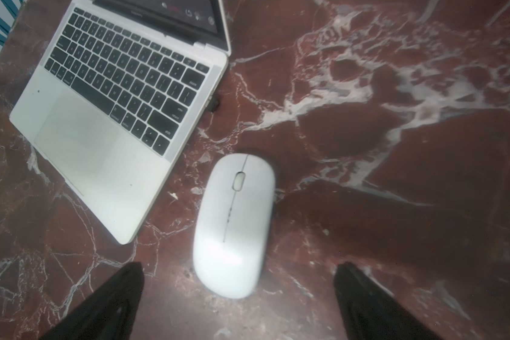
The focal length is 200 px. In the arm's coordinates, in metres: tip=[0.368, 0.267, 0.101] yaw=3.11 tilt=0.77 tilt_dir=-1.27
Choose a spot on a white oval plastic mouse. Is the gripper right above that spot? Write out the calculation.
White oval plastic mouse: at (235, 225)
Spot straight below the gripper: (264, 249)
Offset right in the image ≈ -0.022 m
Offset up in the image ≈ 0.016 m
Image right, in the arm's axes = (cos(yaw), sin(yaw)) = (cos(3.11), sin(3.11)) = (-1.000, 0.032)
Image up, in the arm's axes = (-sin(yaw), cos(yaw)) = (-0.032, -1.000)
Move = offset right * image right + offset up * image up = -0.022 * (-1.000, 0.032) + 0.016 * (-0.032, -1.000) = (0.021, -0.017) m
New position = tip + move = (0.368, 0.267) + (0.021, -0.017) = (0.389, 0.250) m
Length of the move = sqrt(0.021^2 + (-0.017)^2) = 0.027 m
Lined up (within 0.02 m)? 0.027 >= 0.02, so no
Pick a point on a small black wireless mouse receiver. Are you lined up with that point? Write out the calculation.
Small black wireless mouse receiver: at (214, 102)
Spot straight below the gripper: (264, 249)
Offset right in the image ≈ -0.047 m
Offset up in the image ≈ 0.125 m
Image right, in the arm's axes = (cos(yaw), sin(yaw)) = (cos(3.11), sin(3.11)) = (-1.000, 0.032)
Image up, in the arm's axes = (-sin(yaw), cos(yaw)) = (-0.032, -1.000)
Move = offset right * image right + offset up * image up = -0.047 * (-1.000, 0.032) + 0.125 * (-0.032, -1.000) = (0.043, -0.127) m
New position = tip + move = (0.368, 0.267) + (0.043, -0.127) = (0.411, 0.140) m
Length of the move = sqrt(0.043^2 + (-0.127)^2) = 0.134 m
Lined up (within 0.02 m)? 0.134 >= 0.02, so no
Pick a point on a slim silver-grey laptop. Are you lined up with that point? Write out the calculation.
Slim silver-grey laptop: at (86, 141)
Spot straight below the gripper: (264, 249)
Offset right in the image ≈ -0.223 m
Offset up in the image ≈ 0.105 m
Image right, in the arm's axes = (cos(yaw), sin(yaw)) = (cos(3.11), sin(3.11)) = (-1.000, 0.032)
Image up, in the arm's axes = (-sin(yaw), cos(yaw)) = (-0.032, -1.000)
Move = offset right * image right + offset up * image up = -0.223 * (-1.000, 0.032) + 0.105 * (-0.032, -1.000) = (0.220, -0.112) m
New position = tip + move = (0.368, 0.267) + (0.220, -0.112) = (0.588, 0.155) m
Length of the move = sqrt(0.220^2 + (-0.112)^2) = 0.247 m
Lined up (within 0.02 m)? 0.247 >= 0.02, so no
